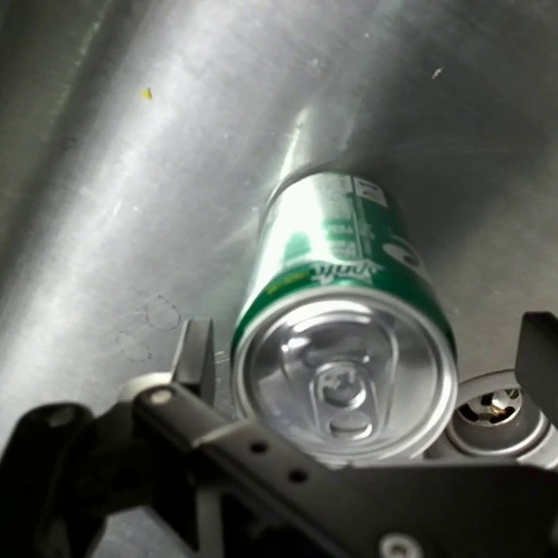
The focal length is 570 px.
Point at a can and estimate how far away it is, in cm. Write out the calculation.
Position in the image: (342, 347)
Opposite edges: (236, 326), (441, 308)
Size in pixels = √((441 − 236)² + (326 − 308)²) = 206 px
True size ≈ 5.0 cm
Distance from the camera = focal length × true size ÷ size in pixels = 570 × 5.0 ÷ 206 = 13.8 cm
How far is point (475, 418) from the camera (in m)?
0.301
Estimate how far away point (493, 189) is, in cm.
21.9
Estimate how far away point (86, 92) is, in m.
0.209
